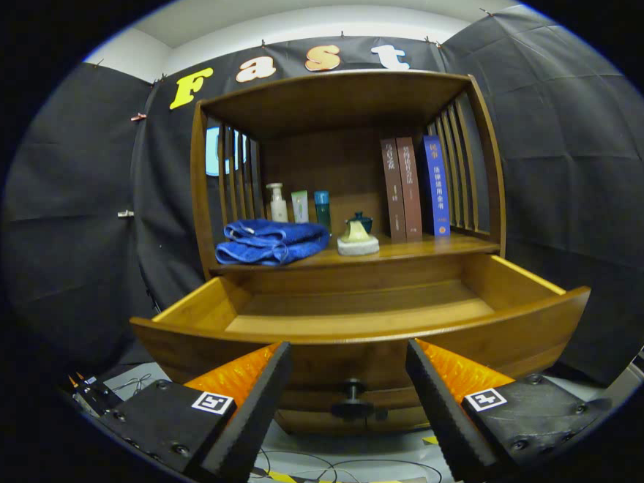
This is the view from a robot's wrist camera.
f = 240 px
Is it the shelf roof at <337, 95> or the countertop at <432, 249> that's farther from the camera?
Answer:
That would be the shelf roof.
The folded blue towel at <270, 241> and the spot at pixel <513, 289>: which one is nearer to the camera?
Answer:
The spot at pixel <513, 289> is in front.
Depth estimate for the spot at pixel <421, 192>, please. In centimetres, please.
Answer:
56.0 cm, roughly.
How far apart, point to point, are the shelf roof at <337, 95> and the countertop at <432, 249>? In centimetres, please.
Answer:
Close to 43.9 cm.
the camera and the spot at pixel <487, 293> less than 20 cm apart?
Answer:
No
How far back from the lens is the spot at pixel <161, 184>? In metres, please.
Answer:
Depth: 1.122 m.
